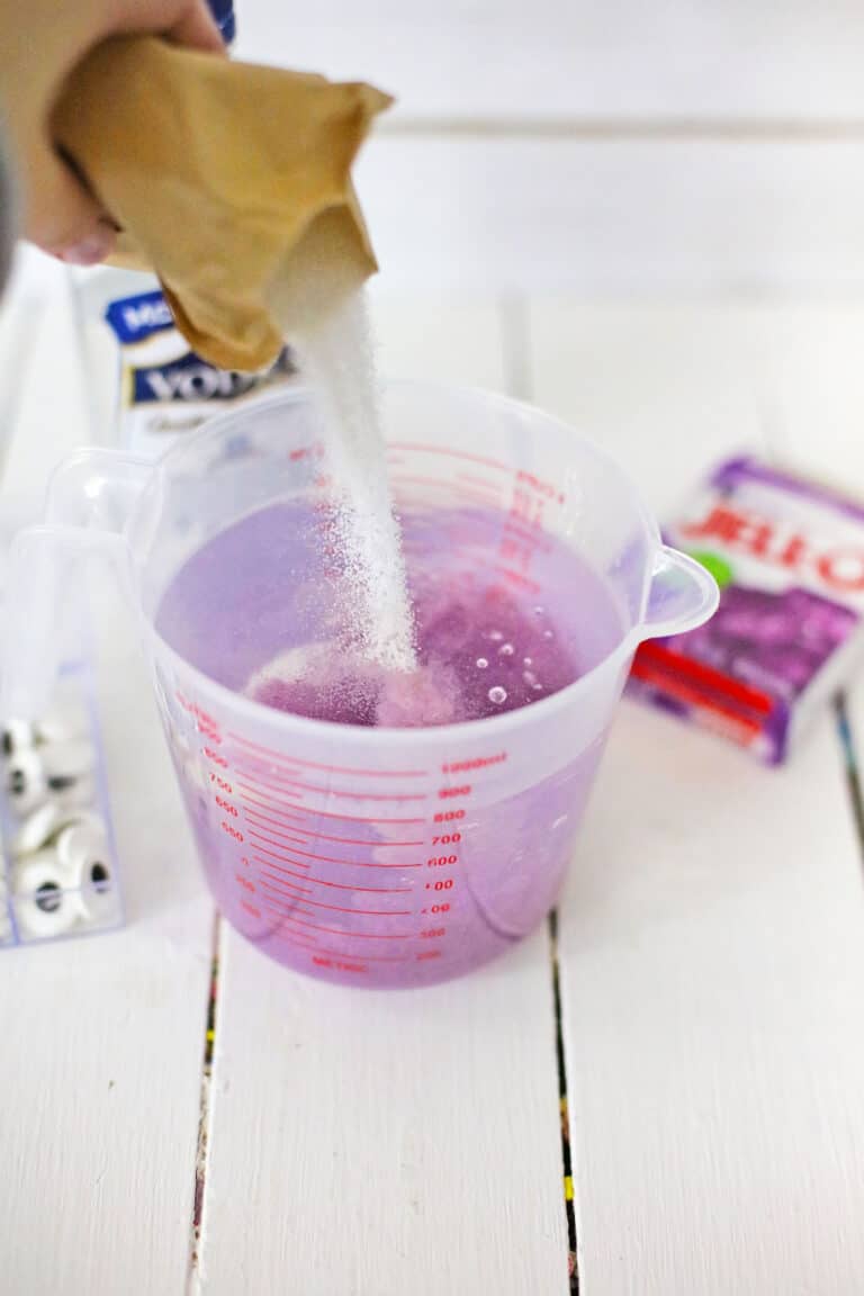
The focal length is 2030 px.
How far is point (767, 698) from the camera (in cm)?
66.8
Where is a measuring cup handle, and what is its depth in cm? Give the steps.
Pixel: (96, 491)
Opposite edges: (45, 509), (152, 469)
Span in pixels = sqrt((152 - 45)^2 + (509 - 469)^2) = 114 px
Physical span ≈ 3.3 cm
Distance = focal length * physical span / span in pixels = 2030 * 3.3 / 114 = 58.8 cm
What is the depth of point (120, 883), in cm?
62.6
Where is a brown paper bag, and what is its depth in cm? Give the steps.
Pixel: (223, 187)
Opposite edges: (101, 47), (330, 308)
Span in pixels = sqrt((330 - 101)^2 + (308 - 47)^2) = 347 px
Physical span ≈ 8.8 cm
Distance = focal length * physical span / span in pixels = 2030 * 8.8 / 347 = 51.5 cm
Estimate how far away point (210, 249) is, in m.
0.518
